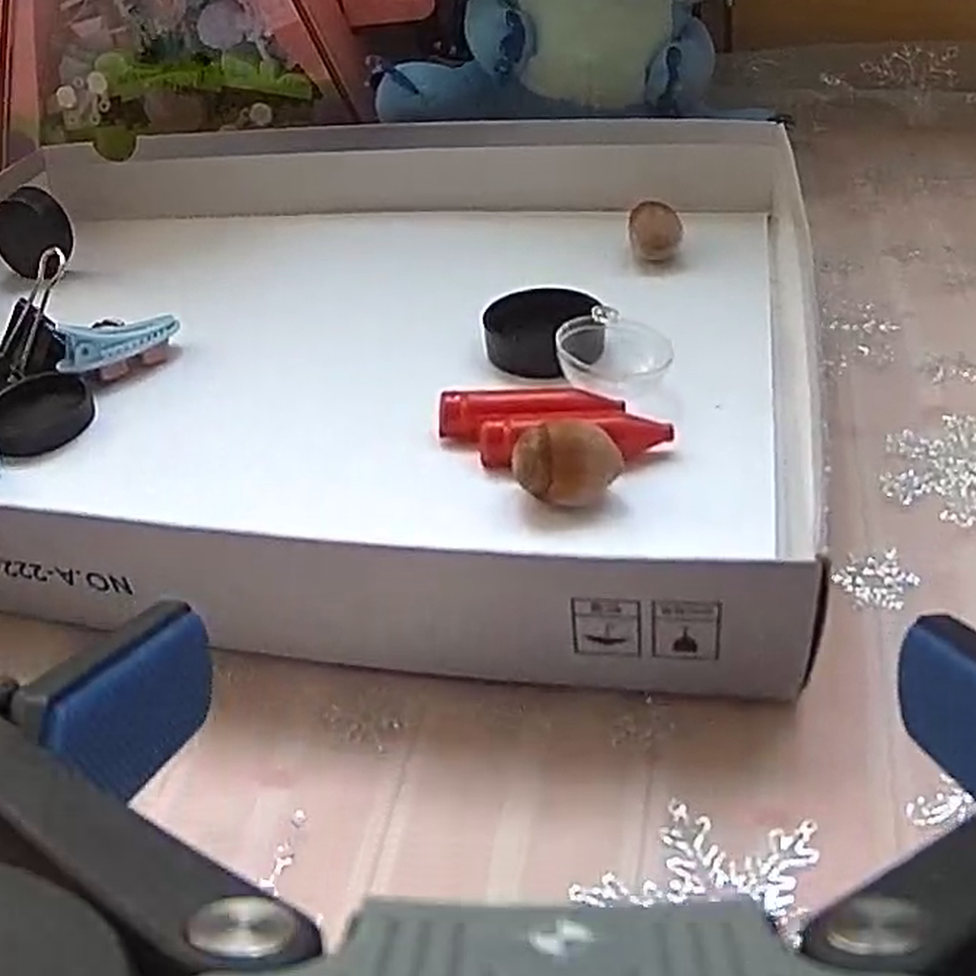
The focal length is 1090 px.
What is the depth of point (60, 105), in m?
0.439
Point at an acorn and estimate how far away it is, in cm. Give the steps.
Pixel: (565, 464)
Edges: (512, 466), (622, 466)
Apparent size = 622 − 512 = 110 px
Physical size ≈ 2.4 cm
Depth = focal length × physical size ÷ apparent size = 1090 × 2.4 ÷ 110 = 23.8 cm
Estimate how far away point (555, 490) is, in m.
0.241
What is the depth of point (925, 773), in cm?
17.9
